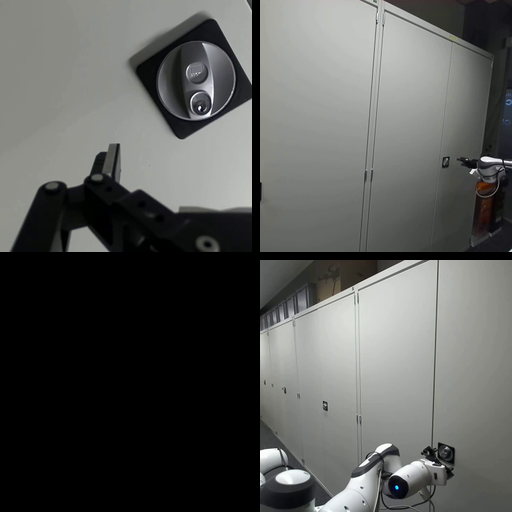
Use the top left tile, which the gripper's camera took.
Width of the round silver knob at (196, 82) please.
74 mm
What's the range from the camera to the black square plate at (151, 69)?
236 mm
Can you estimate how far the black square plate at (151, 69) is from the grey cabinet door at (18, 100)?
135 mm
